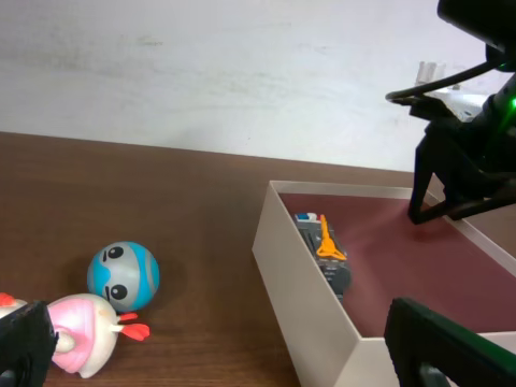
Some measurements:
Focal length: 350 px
Only counting the approach direction, the blue toy at (123,278) is forward of the fingertip plane by 143 mm.
The tool-frame vertical offset from the gripper line to the pink-white duck toy at (85,318) comes out to 106 mm down.
To line the gripper up with the pink-white duck toy at (85,318), it needs to move 92 mm left.
Ignoring sideways offset, the pink-white duck toy at (85,318) is ahead of the fingertips along the tool axis by 102 mm.
The lateral move that lines the hand up with the blue toy at (123,278) is 77 mm left.
